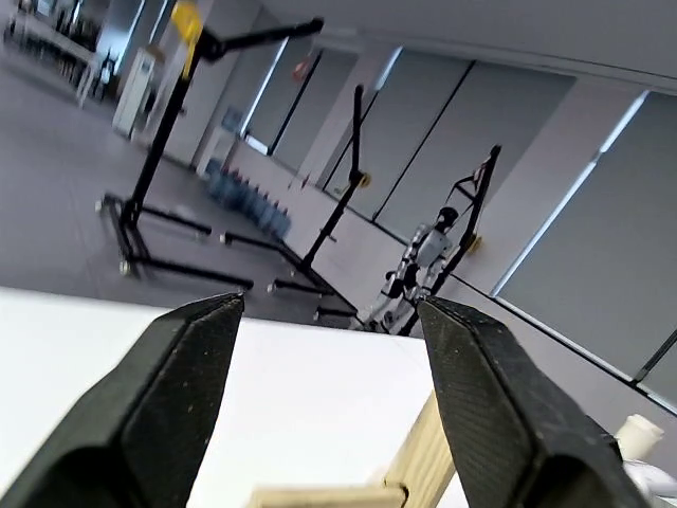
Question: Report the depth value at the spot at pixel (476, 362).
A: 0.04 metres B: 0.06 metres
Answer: B

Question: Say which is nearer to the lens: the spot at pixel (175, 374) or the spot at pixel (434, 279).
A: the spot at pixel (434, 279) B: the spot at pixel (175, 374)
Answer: B

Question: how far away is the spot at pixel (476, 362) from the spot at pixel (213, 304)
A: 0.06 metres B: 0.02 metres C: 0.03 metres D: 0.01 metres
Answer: A

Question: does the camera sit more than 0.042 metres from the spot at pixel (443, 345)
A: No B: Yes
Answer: B

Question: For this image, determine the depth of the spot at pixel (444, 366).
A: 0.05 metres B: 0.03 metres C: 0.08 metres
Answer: C

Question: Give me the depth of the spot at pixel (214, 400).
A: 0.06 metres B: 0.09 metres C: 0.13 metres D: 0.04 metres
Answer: B

